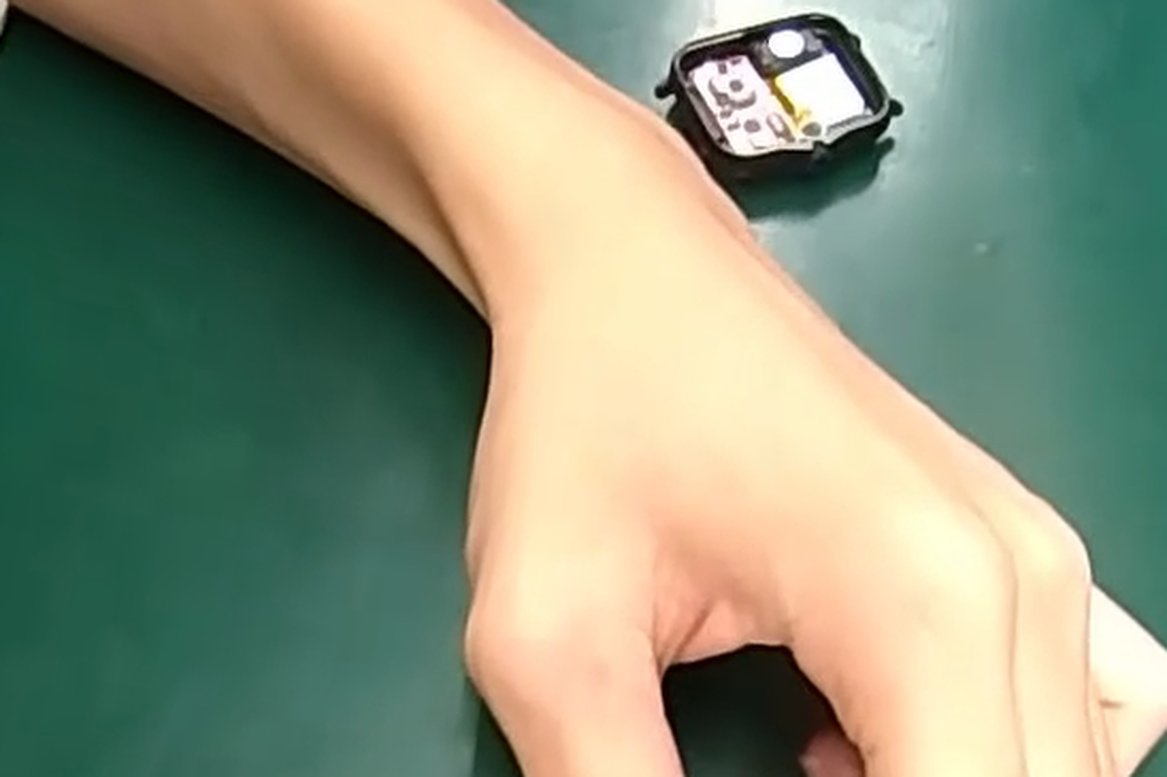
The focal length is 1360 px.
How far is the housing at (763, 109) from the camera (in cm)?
30.3
